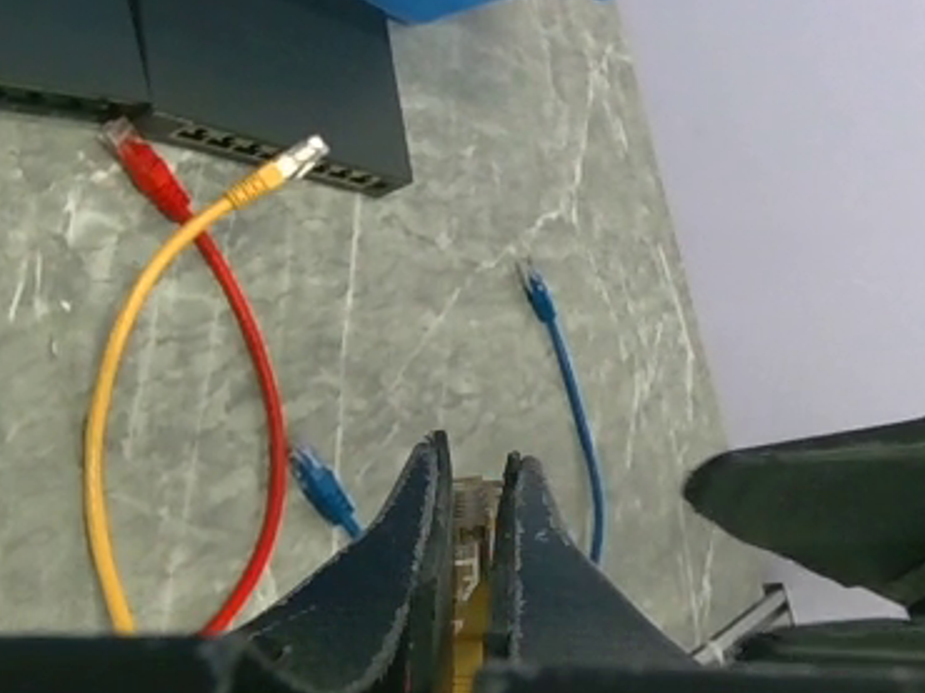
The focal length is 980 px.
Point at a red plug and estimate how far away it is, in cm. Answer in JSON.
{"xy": [141, 161], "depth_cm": 38.8}
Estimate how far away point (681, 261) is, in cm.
85.4
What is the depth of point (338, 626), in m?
0.08
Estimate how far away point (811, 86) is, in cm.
81.5
